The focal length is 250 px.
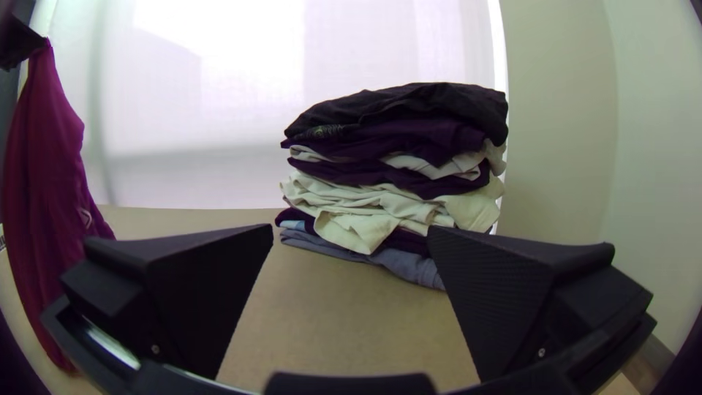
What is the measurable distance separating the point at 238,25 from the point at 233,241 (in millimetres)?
641

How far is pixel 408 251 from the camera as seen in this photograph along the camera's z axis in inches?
12.24

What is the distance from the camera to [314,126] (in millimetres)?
362

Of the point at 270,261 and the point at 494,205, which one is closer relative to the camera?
the point at 494,205

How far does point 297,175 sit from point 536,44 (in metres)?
0.665

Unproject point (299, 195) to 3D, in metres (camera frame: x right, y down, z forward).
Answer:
(-0.086, 0.046, 0.405)

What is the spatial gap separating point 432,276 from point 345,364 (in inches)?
5.74

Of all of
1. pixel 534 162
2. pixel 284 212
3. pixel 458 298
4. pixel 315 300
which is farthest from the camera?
pixel 534 162

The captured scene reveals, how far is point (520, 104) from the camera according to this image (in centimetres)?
56.1

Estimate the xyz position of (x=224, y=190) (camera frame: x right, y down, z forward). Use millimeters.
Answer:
(-333, 60, 595)

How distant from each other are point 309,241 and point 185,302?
0.346 metres

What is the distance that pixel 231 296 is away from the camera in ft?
0.227

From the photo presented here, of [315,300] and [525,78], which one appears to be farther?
[525,78]

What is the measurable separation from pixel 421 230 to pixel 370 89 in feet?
1.313

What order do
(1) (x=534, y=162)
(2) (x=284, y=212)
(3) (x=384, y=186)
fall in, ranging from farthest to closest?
(1) (x=534, y=162)
(2) (x=284, y=212)
(3) (x=384, y=186)

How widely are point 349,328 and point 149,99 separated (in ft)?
2.441

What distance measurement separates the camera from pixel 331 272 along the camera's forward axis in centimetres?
31.9

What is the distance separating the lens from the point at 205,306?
0.056 metres

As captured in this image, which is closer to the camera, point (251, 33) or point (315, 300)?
point (315, 300)

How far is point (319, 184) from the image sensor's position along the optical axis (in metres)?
0.382

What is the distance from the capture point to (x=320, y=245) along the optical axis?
0.373 meters

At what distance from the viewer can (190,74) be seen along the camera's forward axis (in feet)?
1.739

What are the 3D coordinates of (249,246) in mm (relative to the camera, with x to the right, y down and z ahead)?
(-38, 29, 85)
